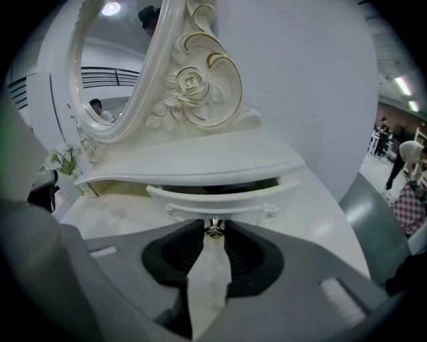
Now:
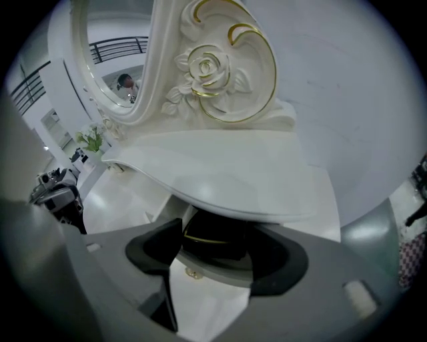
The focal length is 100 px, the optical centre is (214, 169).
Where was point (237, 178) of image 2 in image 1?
[227, 155]
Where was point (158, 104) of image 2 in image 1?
[143, 118]
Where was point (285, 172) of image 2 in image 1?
[264, 146]
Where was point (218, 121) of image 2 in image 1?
[200, 128]
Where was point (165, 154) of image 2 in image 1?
[150, 158]
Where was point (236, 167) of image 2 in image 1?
[223, 150]
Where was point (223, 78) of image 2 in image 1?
[203, 90]
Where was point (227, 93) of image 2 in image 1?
[206, 104]
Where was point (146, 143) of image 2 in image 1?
[126, 158]
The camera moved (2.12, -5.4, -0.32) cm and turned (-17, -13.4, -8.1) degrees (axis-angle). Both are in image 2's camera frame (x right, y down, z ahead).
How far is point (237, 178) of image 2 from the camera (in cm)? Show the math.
Match in image 1: (227, 155)
Lens distortion: small
Without the rotation = (227, 155) rotated by (17, 13.4, 8.1) degrees = (259, 125)
Parallax in y = 125 − 178 = -53 px
Pixels from centre = 125 − 169 = -44 px
Depth = (focal length × move down − pixels from centre × move ahead) ÷ parallax = (100 × (-5.4) − (-44) × (-0.32)) ÷ (-53) = (-540 − 14.08) ÷ (-53) = -554.08 ÷ (-53) = 10.5 cm
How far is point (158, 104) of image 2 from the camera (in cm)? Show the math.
Match in image 1: (143, 118)
Lens distortion: too large to triangulate
Depth by eye ≈ 17.5 cm
